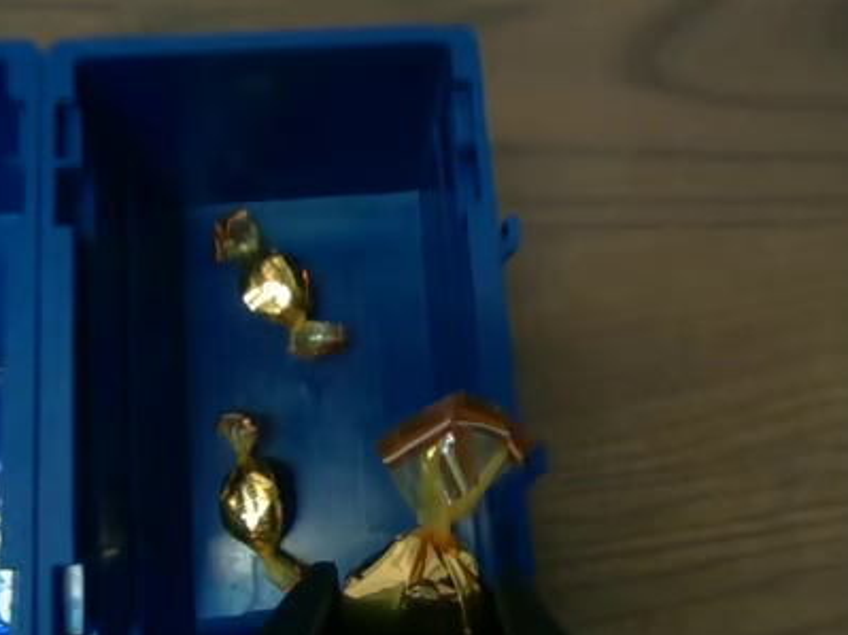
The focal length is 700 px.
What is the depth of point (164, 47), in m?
0.16
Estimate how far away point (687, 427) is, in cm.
23.9
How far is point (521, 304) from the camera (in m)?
0.24
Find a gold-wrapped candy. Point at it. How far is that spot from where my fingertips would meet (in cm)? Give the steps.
Where the fingertips would meet: at (431, 566), depth ≈ 9.9 cm
Gold-wrapped candy: at (275, 281), depth ≈ 21.6 cm
Ahead = object depth − fingertip depth = 21.6 − 9.9 = 11.7 cm
Right of the fingertips ≈ -4.8 cm
Down from the fingertips ≈ -5.3 cm
Straight-line distance = √(ahead² + right² + down²) = √(11.7² + (-4.8)² + (-5.3)²) = 13.7 cm
